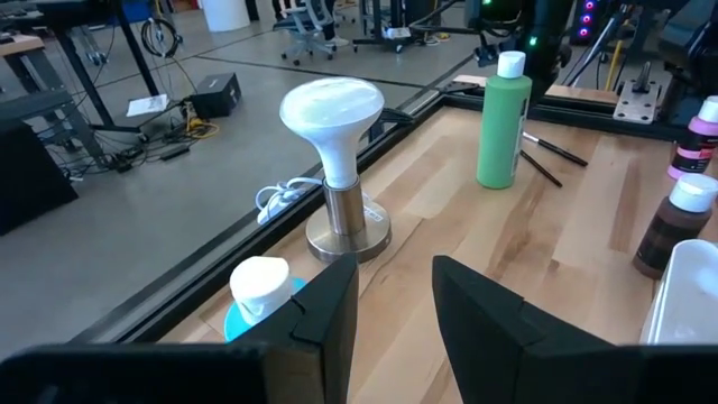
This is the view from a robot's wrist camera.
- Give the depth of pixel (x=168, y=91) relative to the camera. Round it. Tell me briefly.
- About 3.2 meters.
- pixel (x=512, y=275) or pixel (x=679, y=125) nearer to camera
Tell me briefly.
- That would be pixel (x=512, y=275).
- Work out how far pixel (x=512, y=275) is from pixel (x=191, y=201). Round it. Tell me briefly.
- About 2.0 meters, straight-line.
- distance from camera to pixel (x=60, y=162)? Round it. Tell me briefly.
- Close to 2.4 meters.
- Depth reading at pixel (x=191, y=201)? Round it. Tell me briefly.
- Approximately 2.0 meters.
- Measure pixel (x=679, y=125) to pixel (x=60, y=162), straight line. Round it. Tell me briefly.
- About 3.1 meters apart.
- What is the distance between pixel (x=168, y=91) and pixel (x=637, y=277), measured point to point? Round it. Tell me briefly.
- I'd say 3.6 meters.
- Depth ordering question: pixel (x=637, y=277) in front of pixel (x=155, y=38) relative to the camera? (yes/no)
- yes
